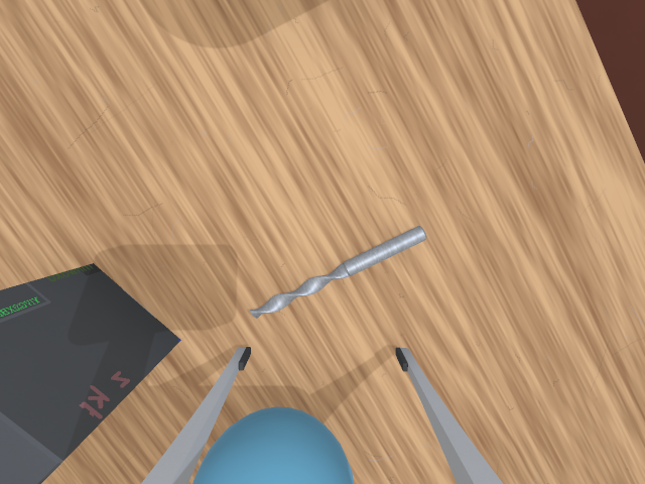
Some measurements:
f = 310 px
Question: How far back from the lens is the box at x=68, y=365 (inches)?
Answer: approx. 4.3 in

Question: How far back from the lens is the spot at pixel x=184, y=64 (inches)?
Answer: approx. 5.7 in

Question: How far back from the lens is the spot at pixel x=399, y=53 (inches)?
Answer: approx. 5.7 in

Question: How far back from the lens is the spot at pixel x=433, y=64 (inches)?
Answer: approx. 5.8 in

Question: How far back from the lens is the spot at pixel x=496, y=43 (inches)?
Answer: approx. 5.7 in

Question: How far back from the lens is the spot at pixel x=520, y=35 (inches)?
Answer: approx. 5.7 in

